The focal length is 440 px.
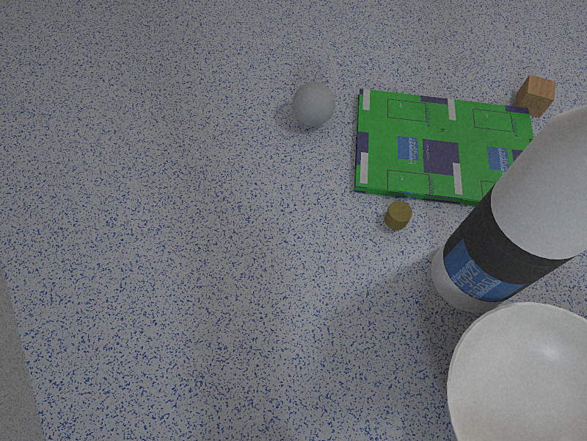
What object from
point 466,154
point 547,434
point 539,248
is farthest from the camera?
point 466,154

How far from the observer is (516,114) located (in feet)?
2.023

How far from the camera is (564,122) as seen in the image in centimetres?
30.3

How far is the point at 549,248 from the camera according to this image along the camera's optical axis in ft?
1.129

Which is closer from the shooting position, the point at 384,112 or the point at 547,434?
the point at 547,434

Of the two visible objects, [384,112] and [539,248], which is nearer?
[539,248]

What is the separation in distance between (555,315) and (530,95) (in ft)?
1.043

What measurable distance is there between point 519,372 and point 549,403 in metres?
0.039

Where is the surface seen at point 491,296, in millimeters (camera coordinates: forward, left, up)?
(444, -199, -76)

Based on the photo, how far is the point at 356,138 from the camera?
59.7cm

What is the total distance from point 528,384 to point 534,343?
0.042 m

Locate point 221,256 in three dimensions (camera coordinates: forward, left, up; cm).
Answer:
(50.9, 8.2, -4.2)

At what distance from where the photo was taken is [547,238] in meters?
0.335

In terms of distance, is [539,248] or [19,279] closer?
[539,248]

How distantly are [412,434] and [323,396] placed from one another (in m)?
0.093

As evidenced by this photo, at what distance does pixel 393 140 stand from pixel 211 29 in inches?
13.12

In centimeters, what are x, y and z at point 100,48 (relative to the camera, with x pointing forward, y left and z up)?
(64.9, 28.2, 25.2)

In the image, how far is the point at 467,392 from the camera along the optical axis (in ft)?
1.458

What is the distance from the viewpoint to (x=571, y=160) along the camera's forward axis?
29.0 cm

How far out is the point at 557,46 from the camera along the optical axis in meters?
0.705

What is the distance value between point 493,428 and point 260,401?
0.759 feet

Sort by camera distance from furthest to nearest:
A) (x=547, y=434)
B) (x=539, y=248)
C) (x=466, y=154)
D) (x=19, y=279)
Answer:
1. (x=466, y=154)
2. (x=19, y=279)
3. (x=547, y=434)
4. (x=539, y=248)

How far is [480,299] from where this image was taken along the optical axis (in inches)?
17.99
